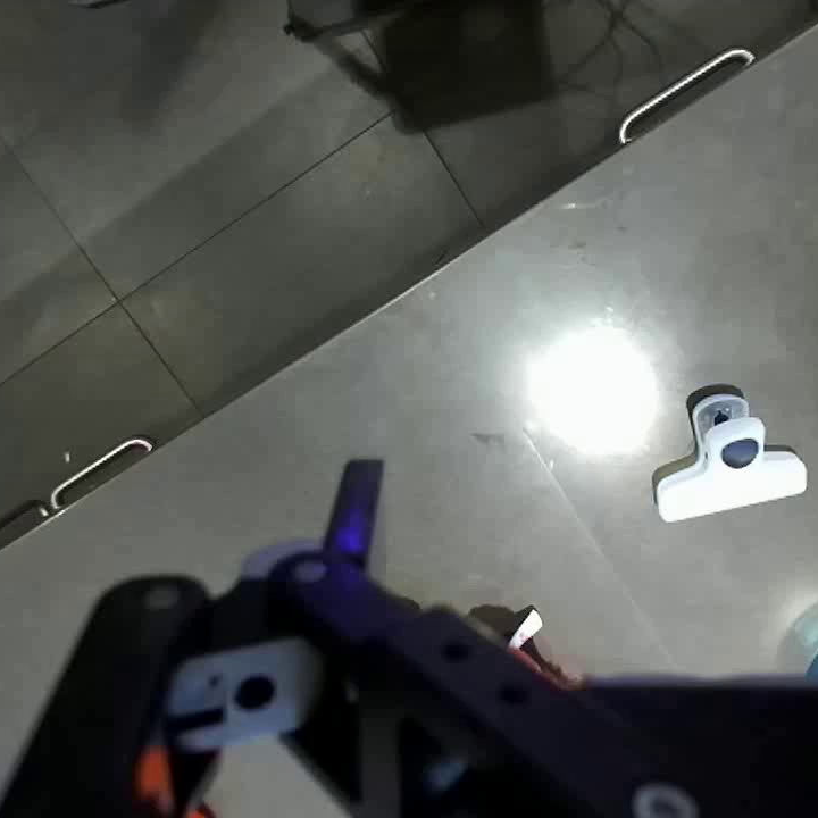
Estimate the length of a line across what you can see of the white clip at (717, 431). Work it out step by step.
Real span ≈ 7.5 cm
Edge pixels: (707, 386), (735, 508)
Span in pixels = √((735 − 707)² + (508 − 386)²) = 125 px
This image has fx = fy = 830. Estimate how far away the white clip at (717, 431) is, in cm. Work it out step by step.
Distance = focal length × real span ÷ span in pixels = 830 × 7.5 ÷ 125 = 49.8 cm
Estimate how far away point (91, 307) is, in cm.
143.6
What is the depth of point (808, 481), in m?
0.516
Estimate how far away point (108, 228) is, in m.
1.401
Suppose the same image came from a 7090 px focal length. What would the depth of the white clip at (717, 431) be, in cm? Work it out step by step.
Distance = focal length × real span ÷ span in pixels = 7090 × 7.5 ÷ 125 = 425.4 cm
